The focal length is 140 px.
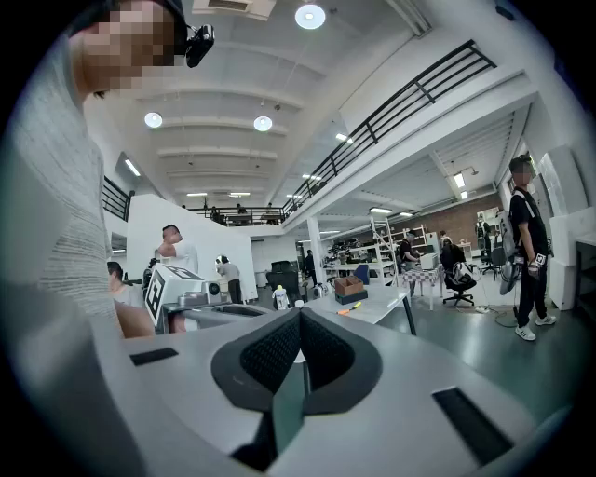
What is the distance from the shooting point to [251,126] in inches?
170.50

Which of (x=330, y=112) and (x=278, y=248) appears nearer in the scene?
(x=330, y=112)

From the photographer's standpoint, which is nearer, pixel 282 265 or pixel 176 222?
pixel 282 265

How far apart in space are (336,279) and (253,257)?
19.123 feet

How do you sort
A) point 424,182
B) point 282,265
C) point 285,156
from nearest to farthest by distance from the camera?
point 282,265 → point 424,182 → point 285,156

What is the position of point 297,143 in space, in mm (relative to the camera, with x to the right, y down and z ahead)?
(-135, -3623, 4748)

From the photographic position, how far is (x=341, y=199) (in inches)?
130.67

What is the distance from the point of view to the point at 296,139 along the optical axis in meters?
4.750

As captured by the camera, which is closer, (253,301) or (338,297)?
(338,297)

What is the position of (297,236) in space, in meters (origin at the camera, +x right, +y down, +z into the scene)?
(-0.191, -0.169, 7.577)

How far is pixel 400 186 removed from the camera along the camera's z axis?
11.195 ft

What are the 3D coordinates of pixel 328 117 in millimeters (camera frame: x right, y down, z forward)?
(795, -3560, 3333)

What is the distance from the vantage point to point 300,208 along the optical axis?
472.3cm

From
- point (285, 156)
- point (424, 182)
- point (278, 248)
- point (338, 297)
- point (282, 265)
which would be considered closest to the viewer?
point (338, 297)

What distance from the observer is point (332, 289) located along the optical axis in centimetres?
336.6

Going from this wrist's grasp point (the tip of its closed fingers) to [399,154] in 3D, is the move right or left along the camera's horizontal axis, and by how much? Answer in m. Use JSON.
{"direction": "right", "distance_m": 1.601}

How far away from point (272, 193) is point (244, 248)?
4.379m

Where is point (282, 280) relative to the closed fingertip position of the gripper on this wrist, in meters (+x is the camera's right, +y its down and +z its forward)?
(-0.277, 0.588, 2.002)

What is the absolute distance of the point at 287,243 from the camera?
288.21 inches

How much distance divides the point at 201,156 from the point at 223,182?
6.921 feet

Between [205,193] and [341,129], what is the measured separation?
7429mm

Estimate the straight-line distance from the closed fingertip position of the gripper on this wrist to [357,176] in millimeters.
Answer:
3092

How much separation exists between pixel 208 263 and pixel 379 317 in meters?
4.274

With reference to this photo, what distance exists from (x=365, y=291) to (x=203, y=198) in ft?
28.462

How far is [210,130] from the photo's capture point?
4.076 meters

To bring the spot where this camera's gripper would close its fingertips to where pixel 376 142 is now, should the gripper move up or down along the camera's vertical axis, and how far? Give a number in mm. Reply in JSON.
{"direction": "up", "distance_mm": 2002}

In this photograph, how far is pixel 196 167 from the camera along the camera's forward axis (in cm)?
537.2
